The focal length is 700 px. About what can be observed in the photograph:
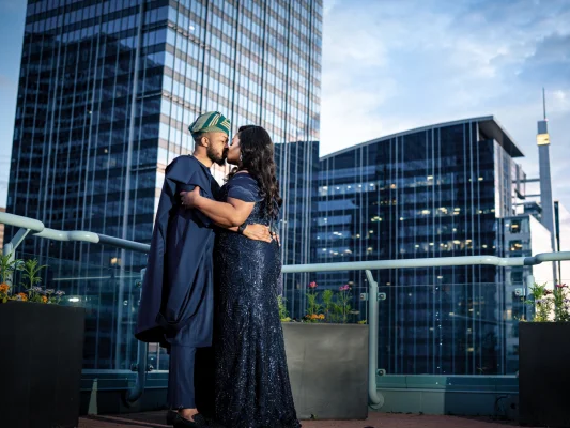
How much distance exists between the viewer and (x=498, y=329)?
610 cm

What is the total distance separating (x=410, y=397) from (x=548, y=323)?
1570mm

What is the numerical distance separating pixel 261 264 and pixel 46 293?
4.78 ft

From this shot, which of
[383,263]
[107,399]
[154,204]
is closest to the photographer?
[107,399]

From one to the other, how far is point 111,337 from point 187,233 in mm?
2614

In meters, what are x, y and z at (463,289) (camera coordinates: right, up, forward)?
(1.64, -0.69, 6.42)

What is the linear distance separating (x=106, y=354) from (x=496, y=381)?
3.23 meters

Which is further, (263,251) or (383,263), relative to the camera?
(383,263)

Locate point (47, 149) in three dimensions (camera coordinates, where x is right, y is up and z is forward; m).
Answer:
(-25.93, 7.07, 76.93)

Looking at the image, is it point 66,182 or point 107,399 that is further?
point 66,182

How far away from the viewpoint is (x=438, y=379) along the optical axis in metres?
6.14

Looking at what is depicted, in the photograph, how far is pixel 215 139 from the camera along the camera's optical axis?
11.7ft

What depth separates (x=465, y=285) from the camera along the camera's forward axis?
20.7ft

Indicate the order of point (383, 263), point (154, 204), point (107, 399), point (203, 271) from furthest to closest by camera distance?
point (154, 204) > point (383, 263) > point (107, 399) > point (203, 271)

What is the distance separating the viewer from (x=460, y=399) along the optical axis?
6053mm

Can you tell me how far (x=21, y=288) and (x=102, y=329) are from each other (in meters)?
1.57

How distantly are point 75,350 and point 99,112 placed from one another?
73.5 m

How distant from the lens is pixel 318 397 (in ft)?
18.2

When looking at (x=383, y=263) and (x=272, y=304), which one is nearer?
(x=272, y=304)

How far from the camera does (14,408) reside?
326 centimetres

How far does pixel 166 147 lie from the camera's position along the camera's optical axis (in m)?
68.6

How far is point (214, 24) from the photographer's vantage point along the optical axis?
76.7 meters

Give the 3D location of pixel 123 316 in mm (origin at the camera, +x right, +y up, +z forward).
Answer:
(-1307, -827, 5695)
